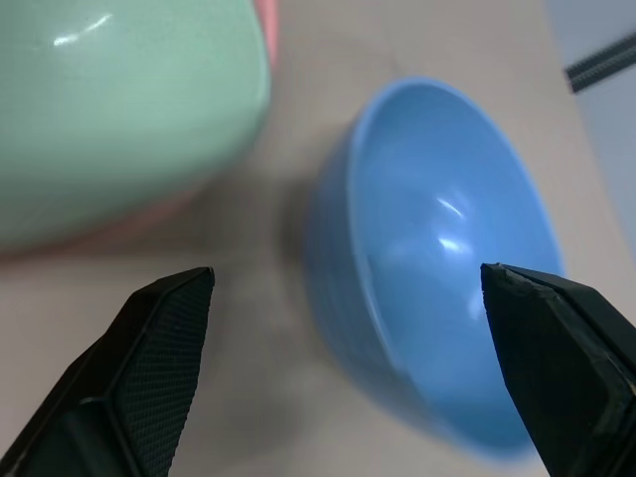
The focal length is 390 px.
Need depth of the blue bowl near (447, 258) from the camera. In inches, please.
Maybe 8.4 inches.

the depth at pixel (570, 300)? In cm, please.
About 7.1 centimeters from the camera.

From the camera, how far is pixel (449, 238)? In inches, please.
Estimated at 8.4 inches.

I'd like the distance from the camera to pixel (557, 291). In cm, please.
Around 7.5 centimeters.

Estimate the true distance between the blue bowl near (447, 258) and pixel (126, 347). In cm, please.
Just about 18.1 centimeters.

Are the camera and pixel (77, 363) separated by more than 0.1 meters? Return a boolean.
False

